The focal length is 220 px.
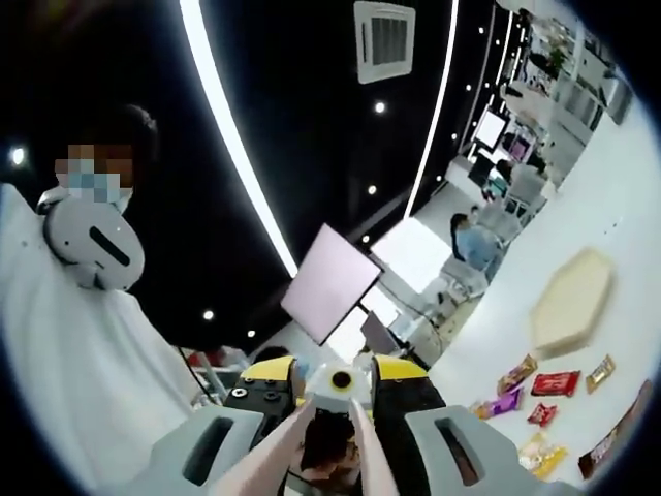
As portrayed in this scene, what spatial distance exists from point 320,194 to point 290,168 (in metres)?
0.74

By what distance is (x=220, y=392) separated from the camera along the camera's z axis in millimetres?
1609

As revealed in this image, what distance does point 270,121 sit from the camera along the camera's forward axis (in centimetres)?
183.4

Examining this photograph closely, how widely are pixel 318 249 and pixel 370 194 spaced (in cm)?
313.5

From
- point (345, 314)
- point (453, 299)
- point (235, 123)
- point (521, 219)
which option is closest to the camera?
point (345, 314)

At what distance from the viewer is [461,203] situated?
5.34 meters

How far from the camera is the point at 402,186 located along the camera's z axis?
174.68 inches

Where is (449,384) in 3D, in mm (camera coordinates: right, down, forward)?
(301, 337, 441)

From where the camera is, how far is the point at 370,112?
2.52m

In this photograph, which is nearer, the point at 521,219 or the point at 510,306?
the point at 510,306

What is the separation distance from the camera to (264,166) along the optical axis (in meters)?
2.21

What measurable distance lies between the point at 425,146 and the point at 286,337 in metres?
5.06

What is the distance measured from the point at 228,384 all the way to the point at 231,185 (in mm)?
2470

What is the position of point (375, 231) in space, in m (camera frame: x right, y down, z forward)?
(0.982, -0.576, 5.187)

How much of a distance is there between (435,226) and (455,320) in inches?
105.63

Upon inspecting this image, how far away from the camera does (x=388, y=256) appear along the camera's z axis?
529.8 cm

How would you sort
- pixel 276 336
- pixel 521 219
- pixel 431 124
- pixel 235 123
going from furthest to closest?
pixel 276 336 > pixel 431 124 > pixel 521 219 > pixel 235 123

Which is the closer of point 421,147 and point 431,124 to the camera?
point 431,124

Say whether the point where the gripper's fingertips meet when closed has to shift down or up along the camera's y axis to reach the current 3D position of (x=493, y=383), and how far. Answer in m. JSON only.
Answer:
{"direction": "down", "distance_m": 0.188}

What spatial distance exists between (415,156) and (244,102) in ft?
11.72

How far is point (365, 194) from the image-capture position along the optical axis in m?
3.81

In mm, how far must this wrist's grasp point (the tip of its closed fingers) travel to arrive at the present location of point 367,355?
2834

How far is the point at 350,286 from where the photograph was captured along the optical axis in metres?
0.99

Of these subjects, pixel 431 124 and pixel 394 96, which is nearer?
pixel 394 96

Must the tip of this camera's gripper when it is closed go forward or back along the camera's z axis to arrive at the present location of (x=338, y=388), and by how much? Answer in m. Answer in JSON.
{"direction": "forward", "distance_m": 0.087}

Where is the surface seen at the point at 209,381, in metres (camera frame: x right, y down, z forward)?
(-1.275, 1.280, 1.685)

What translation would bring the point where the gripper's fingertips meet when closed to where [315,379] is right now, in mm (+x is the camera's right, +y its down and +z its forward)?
(-33, 88, 96)
